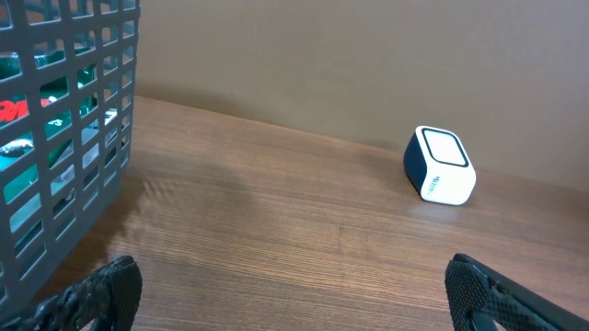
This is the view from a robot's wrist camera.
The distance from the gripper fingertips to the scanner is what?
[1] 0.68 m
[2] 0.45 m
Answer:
2
